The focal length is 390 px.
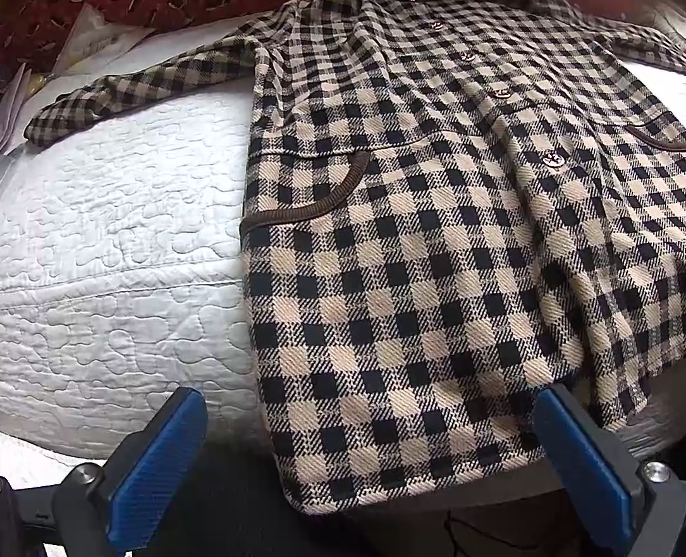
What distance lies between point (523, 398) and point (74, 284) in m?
0.328

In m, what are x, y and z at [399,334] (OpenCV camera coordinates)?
(0.030, 0.030, 0.204)

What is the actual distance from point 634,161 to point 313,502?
0.333m

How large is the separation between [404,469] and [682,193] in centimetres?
29.1

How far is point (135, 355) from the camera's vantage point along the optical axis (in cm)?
24.0

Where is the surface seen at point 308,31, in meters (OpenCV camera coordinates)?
(-0.044, -0.280, 0.378)

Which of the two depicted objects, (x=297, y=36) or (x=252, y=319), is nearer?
(x=252, y=319)

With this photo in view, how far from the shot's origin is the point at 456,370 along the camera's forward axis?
196mm

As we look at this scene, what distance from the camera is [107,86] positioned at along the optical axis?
1.117 feet

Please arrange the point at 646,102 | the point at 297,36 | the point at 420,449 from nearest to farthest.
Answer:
the point at 420,449 < the point at 646,102 < the point at 297,36

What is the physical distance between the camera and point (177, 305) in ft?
0.809

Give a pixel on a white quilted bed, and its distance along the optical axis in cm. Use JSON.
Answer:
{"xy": [105, 243], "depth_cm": 27.3}

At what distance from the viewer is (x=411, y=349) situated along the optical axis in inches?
7.96

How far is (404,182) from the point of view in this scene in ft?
0.780

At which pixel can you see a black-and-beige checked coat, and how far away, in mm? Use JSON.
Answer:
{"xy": [453, 217], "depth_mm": 220}

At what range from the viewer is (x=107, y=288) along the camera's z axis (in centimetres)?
25.7

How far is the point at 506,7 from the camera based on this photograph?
0.390 m

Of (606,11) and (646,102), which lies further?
(606,11)

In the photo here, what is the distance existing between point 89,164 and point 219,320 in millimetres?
238
